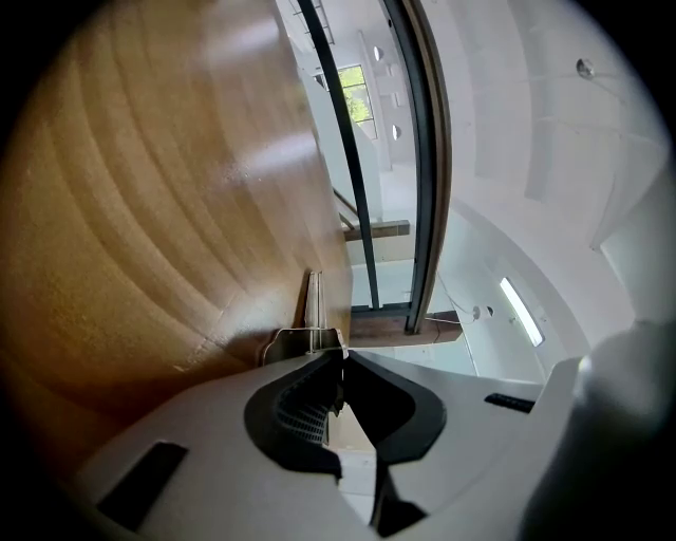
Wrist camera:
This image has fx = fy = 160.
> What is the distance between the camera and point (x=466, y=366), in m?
1.964 m
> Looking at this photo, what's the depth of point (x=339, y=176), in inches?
65.4 in
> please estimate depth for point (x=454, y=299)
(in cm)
280.1 cm
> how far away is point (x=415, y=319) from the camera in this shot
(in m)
0.745 m
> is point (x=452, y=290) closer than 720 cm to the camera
yes
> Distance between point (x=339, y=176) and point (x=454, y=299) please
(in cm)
308.3 cm
